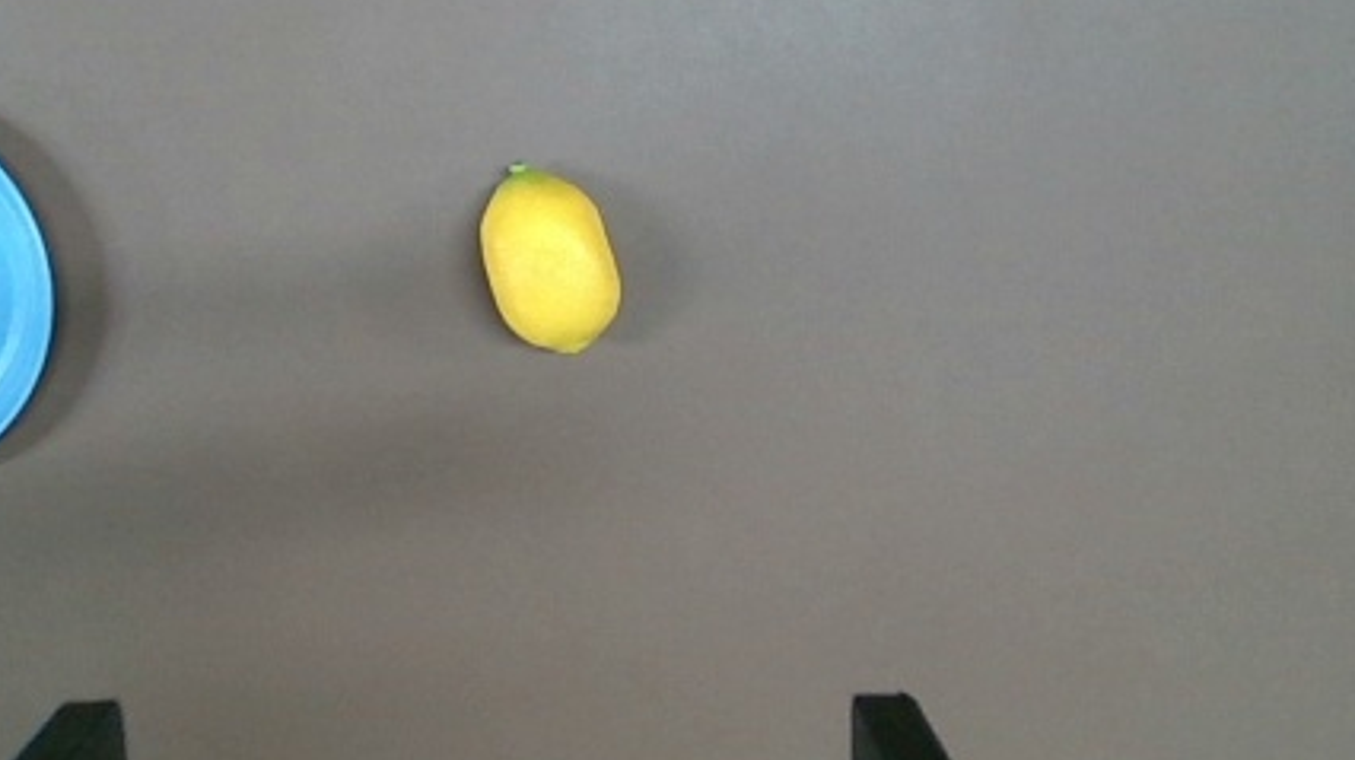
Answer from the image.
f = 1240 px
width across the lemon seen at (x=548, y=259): 5.8 centimeters
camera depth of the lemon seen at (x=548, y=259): 56.1 centimeters
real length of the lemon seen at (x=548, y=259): 9.2 centimeters
